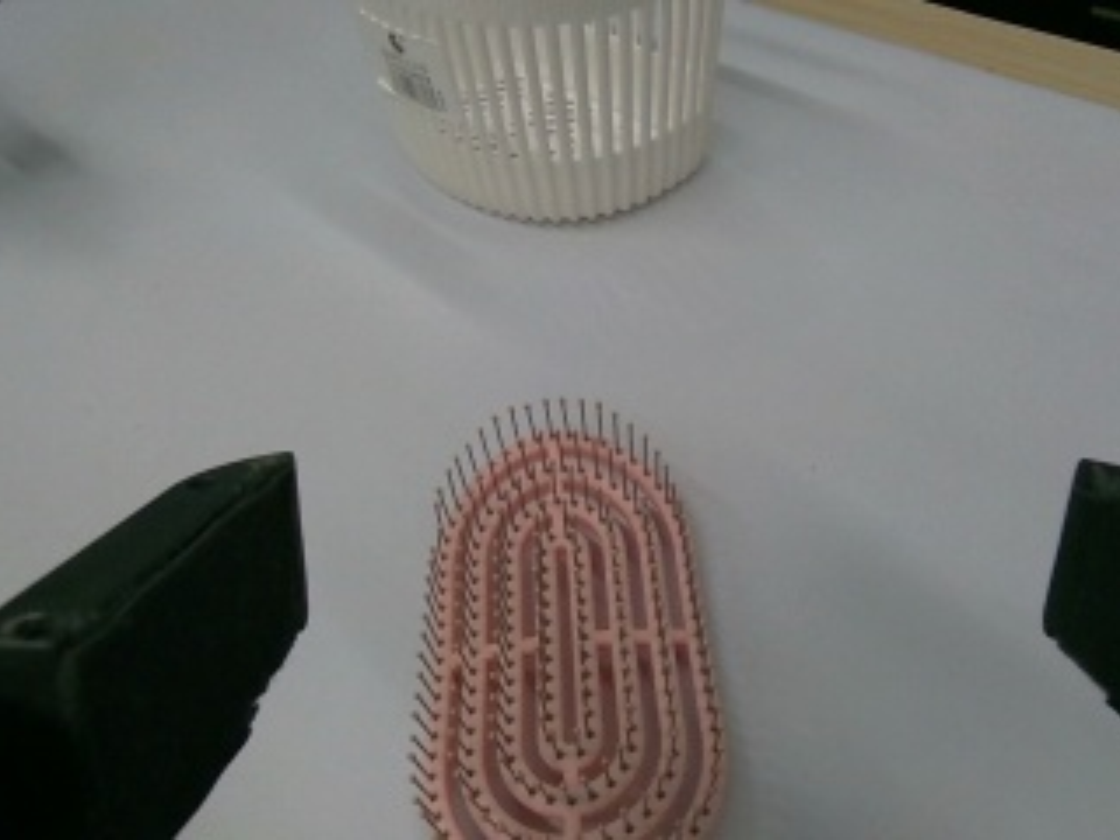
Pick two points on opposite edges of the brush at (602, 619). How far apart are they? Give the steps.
Real size ≈ 7.4 cm
Opposite edges: (425, 619), (701, 619)
Size in the image = 701 - 425 = 276 px
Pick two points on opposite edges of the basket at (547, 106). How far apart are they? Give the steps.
Real size ≈ 12.4 cm
Opposite edges: (393, 112), (708, 112)
Size in the image = 708 - 393 = 315 px
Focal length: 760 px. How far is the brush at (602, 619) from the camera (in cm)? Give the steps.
Distance from the camera = focal length × real size / size in the image = 760 × 7.4 / 276 = 20.4 cm
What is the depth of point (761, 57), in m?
0.376
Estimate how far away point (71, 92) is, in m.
0.414
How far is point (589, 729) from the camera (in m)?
0.174
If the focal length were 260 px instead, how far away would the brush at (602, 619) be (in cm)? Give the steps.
Distance from the camera = focal length × real size / size in the image = 260 × 7.4 / 276 = 7.0 cm
